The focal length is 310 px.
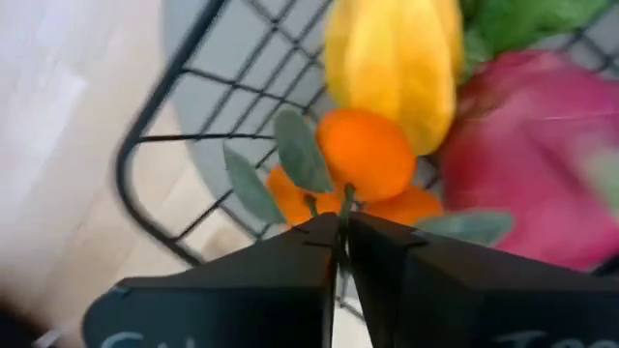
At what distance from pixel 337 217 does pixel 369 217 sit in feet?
0.037

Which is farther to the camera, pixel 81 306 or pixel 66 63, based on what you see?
pixel 81 306

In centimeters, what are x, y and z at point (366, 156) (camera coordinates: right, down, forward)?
(2.6, -1.0, 15.0)

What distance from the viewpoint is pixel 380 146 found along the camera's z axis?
0.153 m

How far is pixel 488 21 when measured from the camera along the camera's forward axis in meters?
0.162

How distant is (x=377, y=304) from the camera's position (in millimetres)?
70

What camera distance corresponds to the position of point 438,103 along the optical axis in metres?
0.153

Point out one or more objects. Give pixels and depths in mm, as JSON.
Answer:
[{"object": "yellow mango", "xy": [396, 58], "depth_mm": 147}, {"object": "thin stem", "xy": [348, 197], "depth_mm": 144}]

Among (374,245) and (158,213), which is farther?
(158,213)

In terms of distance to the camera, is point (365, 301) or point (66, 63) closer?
point (365, 301)

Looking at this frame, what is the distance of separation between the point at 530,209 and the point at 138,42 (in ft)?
0.842

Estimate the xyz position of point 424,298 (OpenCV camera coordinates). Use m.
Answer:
(0.018, 0.020, 0.050)

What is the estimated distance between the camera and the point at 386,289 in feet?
0.214

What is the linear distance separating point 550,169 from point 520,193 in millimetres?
15

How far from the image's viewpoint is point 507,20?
157 millimetres

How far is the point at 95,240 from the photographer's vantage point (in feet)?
0.858

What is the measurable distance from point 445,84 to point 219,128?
0.508ft

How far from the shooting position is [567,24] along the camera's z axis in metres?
0.148
